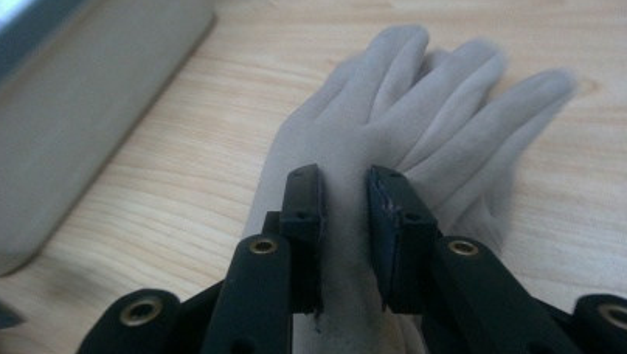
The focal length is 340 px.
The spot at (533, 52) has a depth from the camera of 18.1 cm.
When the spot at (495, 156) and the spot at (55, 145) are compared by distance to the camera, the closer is the spot at (495, 156).
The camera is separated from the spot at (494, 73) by 16.6 cm.
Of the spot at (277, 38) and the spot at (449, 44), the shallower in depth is the spot at (449, 44).
